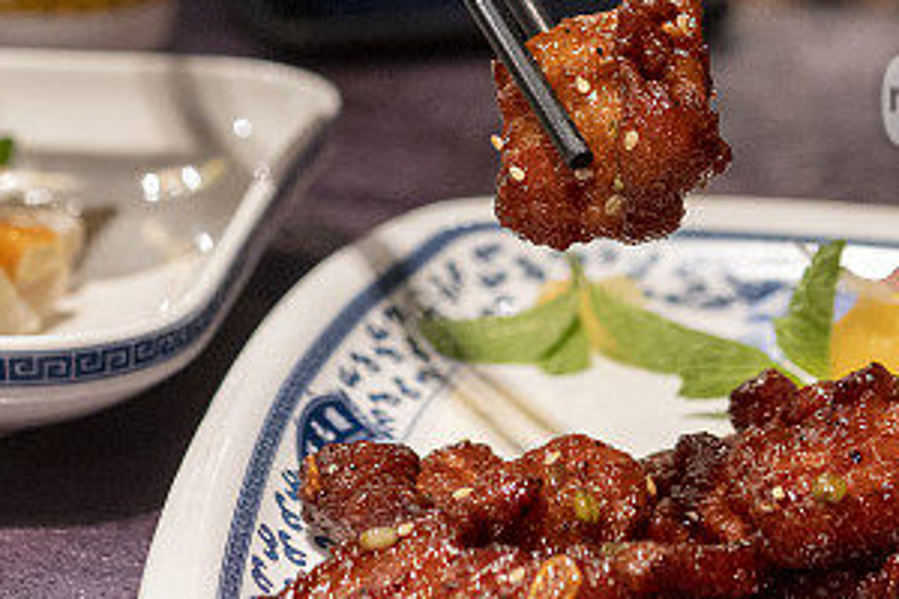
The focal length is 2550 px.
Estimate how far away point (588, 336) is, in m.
0.58
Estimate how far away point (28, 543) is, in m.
0.51
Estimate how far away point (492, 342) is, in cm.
57.2
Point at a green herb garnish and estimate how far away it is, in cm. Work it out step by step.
Pixel: (609, 336)
Endpoints: (418, 321), (813, 375)
Size in pixels = sqrt((813 - 418)**2 + (375 - 321)**2) = 399 px
Actual size ~ 9.0 cm
Distance = focal length * actual size / size in pixels = 2550 * 9.0 / 399 = 57.5 cm
